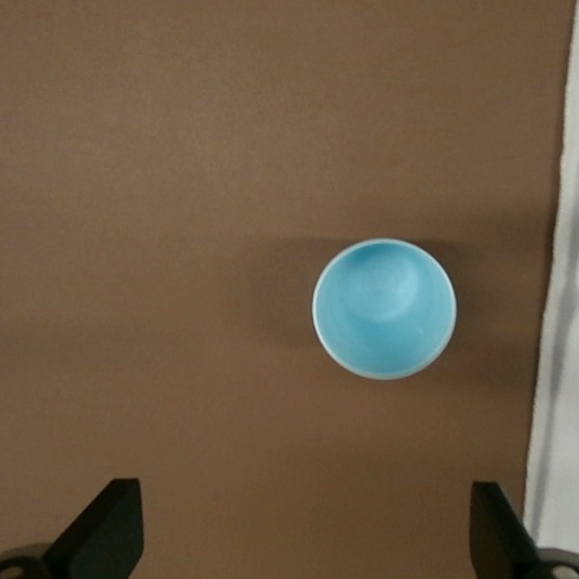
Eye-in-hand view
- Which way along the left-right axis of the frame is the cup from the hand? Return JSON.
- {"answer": "right"}
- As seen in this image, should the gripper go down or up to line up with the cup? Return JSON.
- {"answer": "up"}
